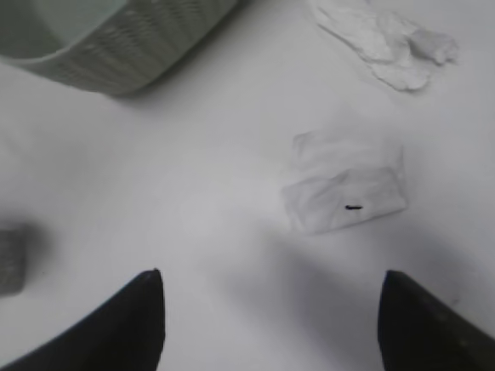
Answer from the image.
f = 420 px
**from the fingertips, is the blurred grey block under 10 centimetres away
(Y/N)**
N.

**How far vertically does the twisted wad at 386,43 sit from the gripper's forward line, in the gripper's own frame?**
Viewed through the wrist-mounted camera, the twisted wad at 386,43 is displaced vertically from the gripper's boresight by 6.8 centimetres up.

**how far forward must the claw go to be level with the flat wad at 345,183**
The approach depth from the fingertips to the flat wad at 345,183 is about 12.1 centimetres.

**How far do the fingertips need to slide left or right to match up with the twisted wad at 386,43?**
Measured left/right from the fingertips, the twisted wad at 386,43 sits 6.8 centimetres to the right.

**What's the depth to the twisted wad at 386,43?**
The twisted wad at 386,43 has a depth from the camera of 24.0 centimetres.

